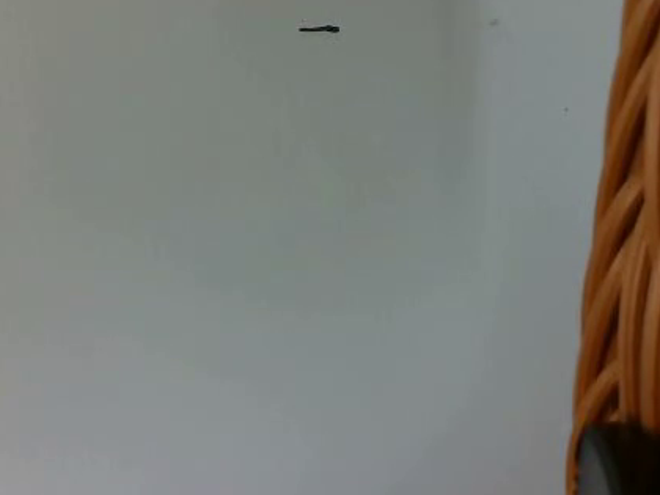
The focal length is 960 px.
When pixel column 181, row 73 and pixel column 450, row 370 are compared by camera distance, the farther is pixel column 450, row 370.
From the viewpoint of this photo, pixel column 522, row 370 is 39.5 cm away.
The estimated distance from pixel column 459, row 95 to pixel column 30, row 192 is 15.5 cm.
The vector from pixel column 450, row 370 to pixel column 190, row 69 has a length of 15.7 cm.
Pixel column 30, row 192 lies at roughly 29.7 cm from the camera.
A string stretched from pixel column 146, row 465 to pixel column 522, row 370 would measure 15.5 cm.
